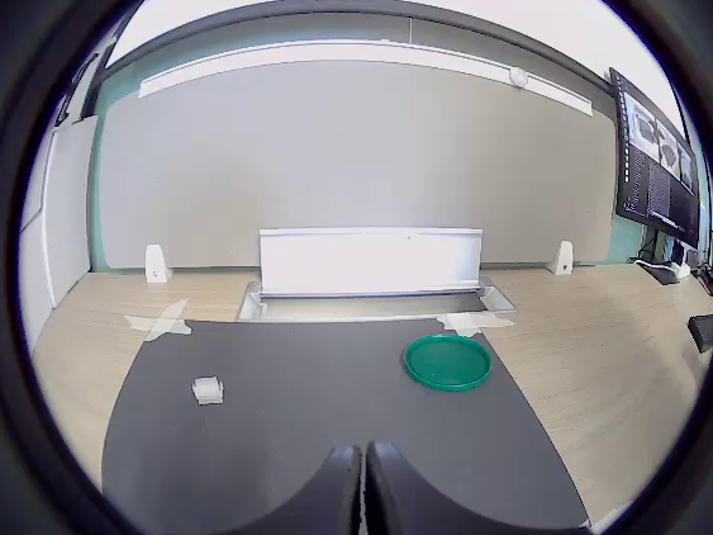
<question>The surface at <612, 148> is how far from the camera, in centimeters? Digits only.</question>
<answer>45.9</answer>
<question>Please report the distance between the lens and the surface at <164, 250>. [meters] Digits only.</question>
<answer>0.476</answer>
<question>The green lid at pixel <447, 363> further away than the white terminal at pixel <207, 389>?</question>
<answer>Yes.</answer>
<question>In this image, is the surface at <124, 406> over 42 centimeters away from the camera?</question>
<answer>No.</answer>
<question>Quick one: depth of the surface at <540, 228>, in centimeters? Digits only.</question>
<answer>51.4</answer>
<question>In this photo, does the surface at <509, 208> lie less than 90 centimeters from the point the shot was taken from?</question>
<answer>Yes.</answer>
